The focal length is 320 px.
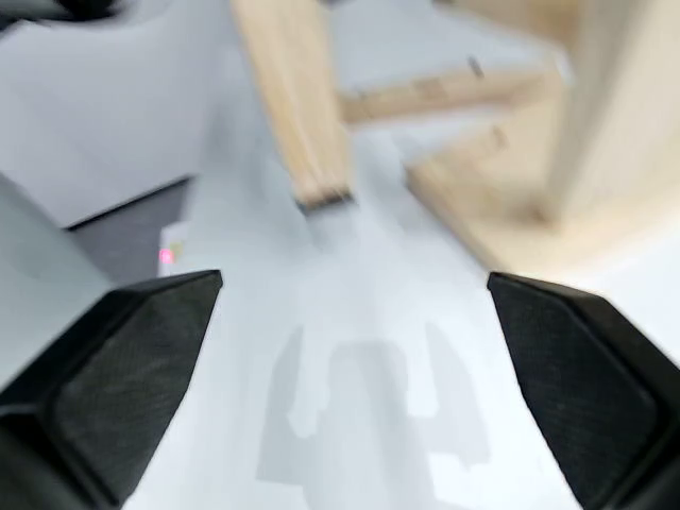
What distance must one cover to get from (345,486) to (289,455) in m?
0.04

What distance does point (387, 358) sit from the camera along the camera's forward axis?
0.19m

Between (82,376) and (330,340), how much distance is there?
0.16 meters

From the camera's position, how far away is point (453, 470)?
0.15 meters

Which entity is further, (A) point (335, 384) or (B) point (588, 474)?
(A) point (335, 384)

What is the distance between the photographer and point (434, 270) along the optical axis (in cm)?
21.5

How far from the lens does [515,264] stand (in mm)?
177

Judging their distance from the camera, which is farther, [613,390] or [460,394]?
[460,394]

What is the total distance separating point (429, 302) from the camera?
202 mm

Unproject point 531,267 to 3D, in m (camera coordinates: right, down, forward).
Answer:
(0.098, -0.001, 0.172)

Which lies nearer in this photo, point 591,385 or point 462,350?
point 591,385

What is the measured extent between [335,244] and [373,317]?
0.242 ft

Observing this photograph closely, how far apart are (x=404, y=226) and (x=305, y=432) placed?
15.5 cm

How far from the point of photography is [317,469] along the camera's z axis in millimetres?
166

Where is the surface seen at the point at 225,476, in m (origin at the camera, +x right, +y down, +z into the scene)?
(-0.067, 0.114, 0.178)

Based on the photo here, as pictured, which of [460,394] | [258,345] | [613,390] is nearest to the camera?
[613,390]

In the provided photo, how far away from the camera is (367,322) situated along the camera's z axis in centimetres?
20.8

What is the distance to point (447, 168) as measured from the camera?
0.23 metres

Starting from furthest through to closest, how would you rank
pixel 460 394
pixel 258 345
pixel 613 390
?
pixel 258 345
pixel 460 394
pixel 613 390

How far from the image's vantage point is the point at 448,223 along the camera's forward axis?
0.761 feet

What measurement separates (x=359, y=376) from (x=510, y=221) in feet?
0.42

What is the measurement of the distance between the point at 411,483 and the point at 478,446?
36 millimetres

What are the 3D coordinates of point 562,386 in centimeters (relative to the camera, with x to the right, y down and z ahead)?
(4.3, 2.4, 6.5)
